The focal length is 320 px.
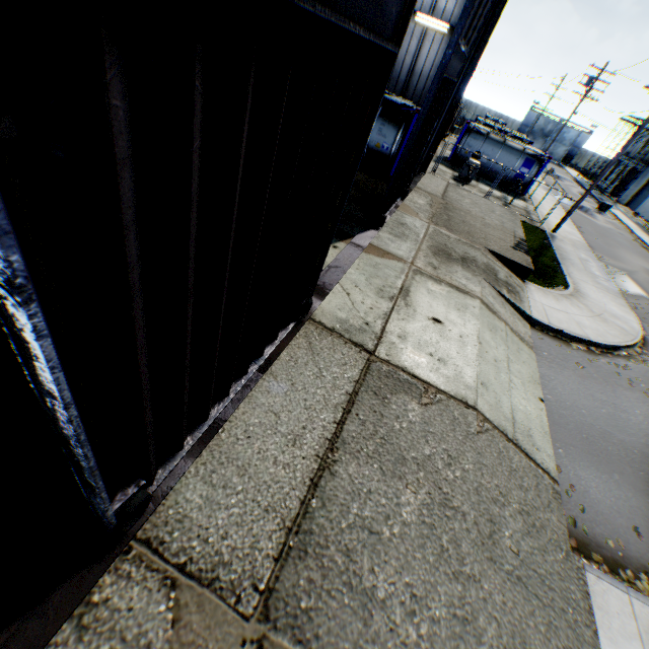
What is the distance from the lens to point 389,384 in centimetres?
602

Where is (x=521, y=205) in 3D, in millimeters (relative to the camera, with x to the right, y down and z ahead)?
(14312, -8646, 23547)

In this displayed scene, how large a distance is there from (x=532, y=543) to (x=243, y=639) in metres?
4.33

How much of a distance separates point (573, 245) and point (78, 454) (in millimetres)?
24746

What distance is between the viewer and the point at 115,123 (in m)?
1.32

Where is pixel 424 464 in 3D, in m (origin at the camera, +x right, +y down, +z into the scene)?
(1.54, 2.17, 5.02)

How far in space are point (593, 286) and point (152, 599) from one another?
1925cm

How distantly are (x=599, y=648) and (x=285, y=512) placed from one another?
468 cm

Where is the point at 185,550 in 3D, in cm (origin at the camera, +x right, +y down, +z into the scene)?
(-147, 237, 341)

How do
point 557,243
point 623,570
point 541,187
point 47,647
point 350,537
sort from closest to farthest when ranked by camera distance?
point 47,647 → point 350,537 → point 623,570 → point 557,243 → point 541,187

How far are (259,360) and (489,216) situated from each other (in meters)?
16.0

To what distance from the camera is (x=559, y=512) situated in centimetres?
591

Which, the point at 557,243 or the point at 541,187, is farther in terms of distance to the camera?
the point at 541,187

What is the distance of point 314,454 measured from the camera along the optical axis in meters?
4.60

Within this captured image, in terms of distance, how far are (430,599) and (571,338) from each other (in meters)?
10.5

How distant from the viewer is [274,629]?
3.18 metres

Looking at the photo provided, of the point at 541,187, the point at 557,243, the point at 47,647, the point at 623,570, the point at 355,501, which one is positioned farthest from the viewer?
the point at 541,187

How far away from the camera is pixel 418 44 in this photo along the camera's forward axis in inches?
613

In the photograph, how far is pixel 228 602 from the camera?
127 inches

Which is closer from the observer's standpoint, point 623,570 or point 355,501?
point 355,501

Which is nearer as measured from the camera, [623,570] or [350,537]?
[350,537]

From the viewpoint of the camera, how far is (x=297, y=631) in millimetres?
3223

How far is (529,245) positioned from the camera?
55.2 ft
